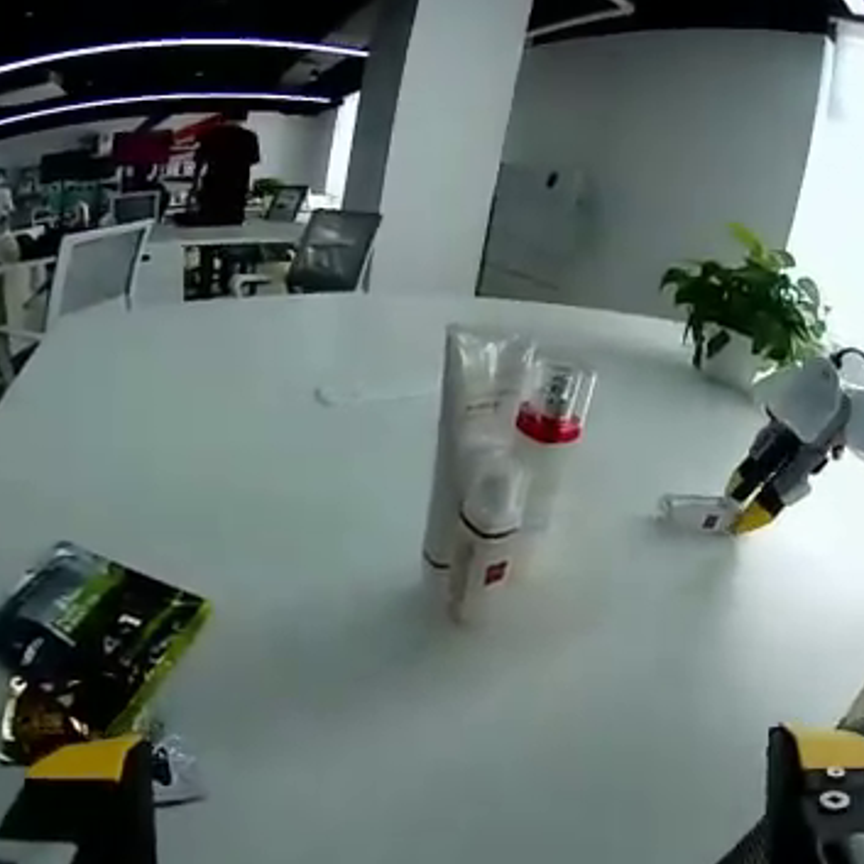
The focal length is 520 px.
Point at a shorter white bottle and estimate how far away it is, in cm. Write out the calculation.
Location: (495, 495)
Endpoints: (456, 534), (516, 545)
Size in pixels = sqrt((516 - 456)^2 + (545 - 534)^2) = 61 px
Actual size: about 3.5 cm
Depth = focal length * actual size / size in pixels = 520 * 3.5 / 61 = 29.8 cm
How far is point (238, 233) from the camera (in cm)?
226.4
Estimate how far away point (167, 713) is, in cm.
23.4
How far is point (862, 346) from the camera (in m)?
1.802
